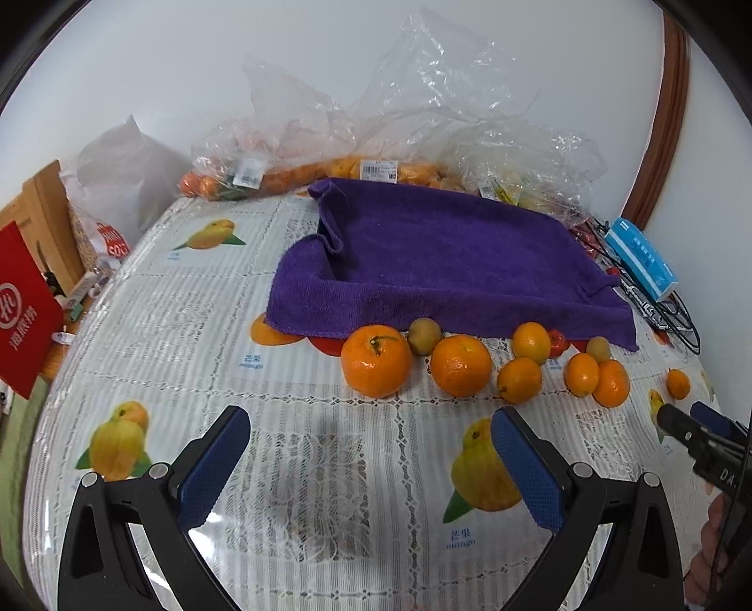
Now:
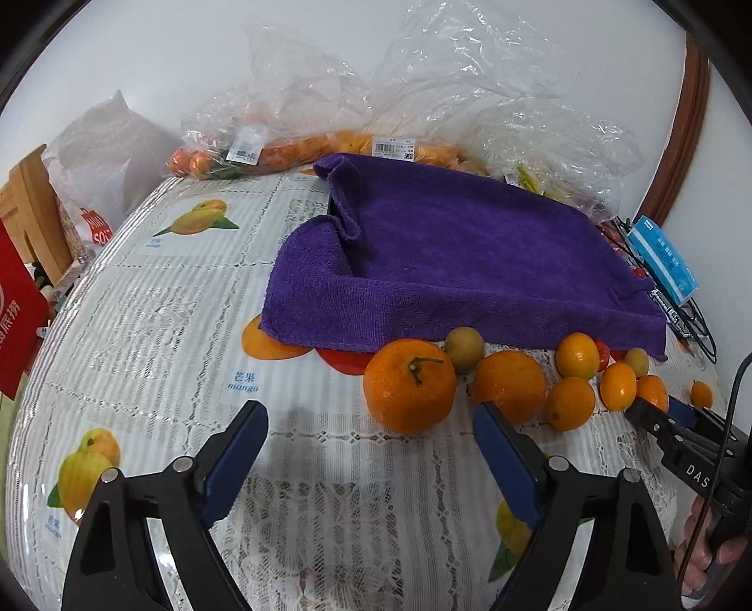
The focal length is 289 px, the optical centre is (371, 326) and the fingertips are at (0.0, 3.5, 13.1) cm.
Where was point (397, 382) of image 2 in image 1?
[362, 355]
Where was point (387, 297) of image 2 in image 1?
[359, 295]
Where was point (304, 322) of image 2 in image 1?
[299, 317]
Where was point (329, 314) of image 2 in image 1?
[317, 310]
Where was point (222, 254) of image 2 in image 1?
[233, 265]
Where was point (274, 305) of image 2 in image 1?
[276, 304]
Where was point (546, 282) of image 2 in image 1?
[510, 283]
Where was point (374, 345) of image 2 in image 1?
[351, 332]
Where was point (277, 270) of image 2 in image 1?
[277, 278]
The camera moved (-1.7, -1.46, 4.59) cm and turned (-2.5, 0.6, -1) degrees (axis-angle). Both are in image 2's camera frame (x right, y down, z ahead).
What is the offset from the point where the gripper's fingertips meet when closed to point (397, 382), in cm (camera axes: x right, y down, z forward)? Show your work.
Match in image 1: (362, 355)
Lens distortion: small
Corrected for the turn = (362, 355) rotated by (2.5, -0.6, 1) degrees = (359, 342)
Disparity in y = 342 - 382 = -40 px
Pixels from centre = 342 - 326 = 16 px
Depth = (focal length × move down - pixels from centre × move ahead) / disparity = (289 × (-1.46) - 16 × 4.59) / (-40) = (-421.94 - 73.44) / (-40) = -495.38 / (-40) = 12.4 cm
Right of the camera = (x - centre x) × depth / focal length = (397 - 371) × 12.4 / 289 = 1.1 cm
Down from the camera = (y - centre y) × depth / focal length = (382 - 326) × 12.4 / 289 = 2.4 cm
Offset = (right, down, depth) - fingertips = (1.1, 2.4, 12.4) - (0.0, 3.5, 13.1) = (1.1, -1.1, -0.7) cm
Between the fingers? maybe
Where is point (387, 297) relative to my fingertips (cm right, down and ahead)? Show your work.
Match in image 1: (359, 295)
Lens distortion: small
Corrected for the turn = (359, 295) rotated by (2.5, -0.6, 1) degrees = (357, 282)
Disparity in x = 357 - 387 = -30 px
Pixels from centre = 357 - 371 = -14 px
Depth = (focal length × move right - pixels from centre × move ahead) / disparity = (289 × (-1.7) - (-14) × 4.59) / (-30) = (-491.3 - (-64.26)) / (-30) = -427.04 / (-30) = 14.2 cm
Right of the camera = (x - centre x) × depth / focal length = (387 - 371) × 14.2 / 289 = 0.8 cm
Down from the camera = (y - centre y) × depth / focal length = (297 - 326) × 14.2 / 289 = -1.4 cm
Offset = (right, down, depth) - fingertips = (0.8, -1.4, 14.2) - (0.0, 3.5, 13.1) = (0.8, -4.9, 1.1) cm
Between the fingers? no
